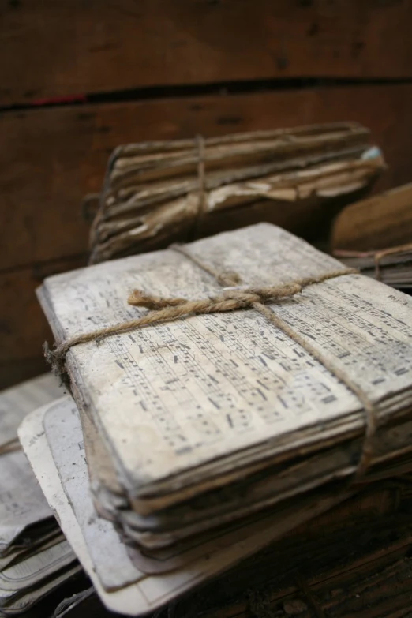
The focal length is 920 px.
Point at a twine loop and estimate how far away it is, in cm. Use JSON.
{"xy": [224, 305], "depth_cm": 40.1}
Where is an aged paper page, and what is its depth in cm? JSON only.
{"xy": [92, 536], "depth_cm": 36.3}
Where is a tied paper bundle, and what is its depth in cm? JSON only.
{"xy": [230, 186], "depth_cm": 50.9}
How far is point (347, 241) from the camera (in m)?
0.510
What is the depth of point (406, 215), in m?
0.510
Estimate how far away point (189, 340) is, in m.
0.381
